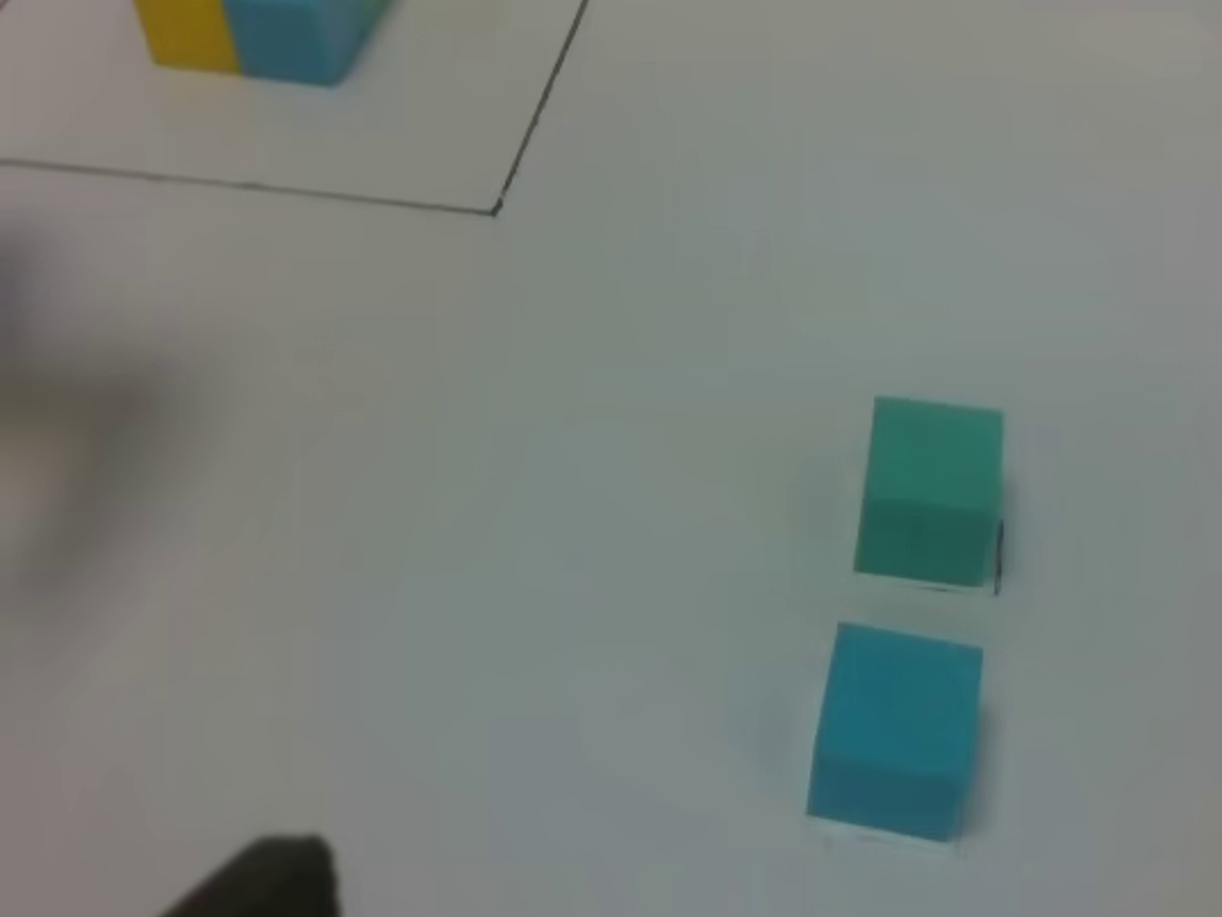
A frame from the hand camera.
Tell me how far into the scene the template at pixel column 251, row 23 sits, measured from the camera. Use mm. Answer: Estimated at 568 mm.
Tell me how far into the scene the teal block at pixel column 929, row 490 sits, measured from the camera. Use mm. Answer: Estimated at 408 mm.
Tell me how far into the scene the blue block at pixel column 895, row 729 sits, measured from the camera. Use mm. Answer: Estimated at 359 mm.
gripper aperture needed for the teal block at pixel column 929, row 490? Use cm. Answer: 4.0 cm wide.
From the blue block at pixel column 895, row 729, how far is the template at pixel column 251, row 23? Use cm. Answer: Roughly 40.8 cm.
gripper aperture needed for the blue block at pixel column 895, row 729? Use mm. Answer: I'd put it at 41 mm.
